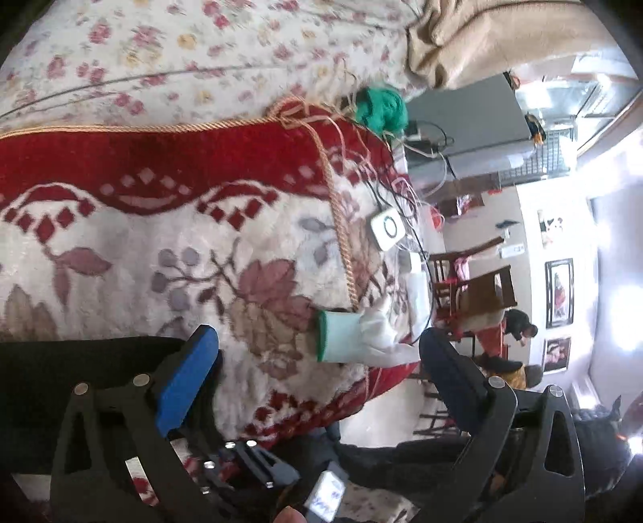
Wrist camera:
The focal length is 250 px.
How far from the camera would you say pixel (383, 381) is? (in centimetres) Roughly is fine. Estimated at 39cm.
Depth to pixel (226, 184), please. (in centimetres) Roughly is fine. About 34cm from the camera.
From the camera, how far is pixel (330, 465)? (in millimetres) 171mm or so.
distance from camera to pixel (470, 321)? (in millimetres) Its depth is about 1638mm.
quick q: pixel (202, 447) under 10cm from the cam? No.
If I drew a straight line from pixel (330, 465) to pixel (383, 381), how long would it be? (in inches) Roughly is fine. Around 10in, point to point.
